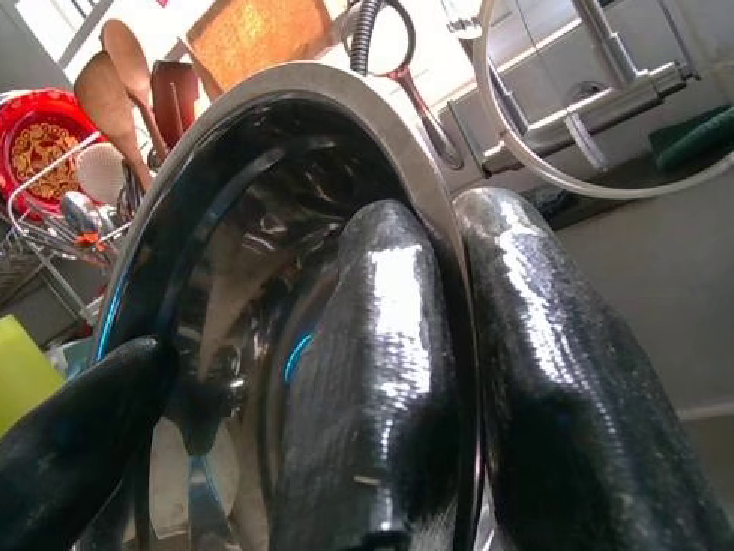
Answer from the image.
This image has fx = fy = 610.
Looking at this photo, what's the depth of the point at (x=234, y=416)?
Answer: About 0.170 m
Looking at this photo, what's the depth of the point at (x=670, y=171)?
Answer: About 0.428 m
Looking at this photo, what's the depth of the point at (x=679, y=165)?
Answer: About 0.422 m
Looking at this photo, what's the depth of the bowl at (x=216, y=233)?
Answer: About 0.176 m
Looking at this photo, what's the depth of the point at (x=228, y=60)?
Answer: About 0.678 m
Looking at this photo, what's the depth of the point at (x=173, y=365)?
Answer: About 0.165 m
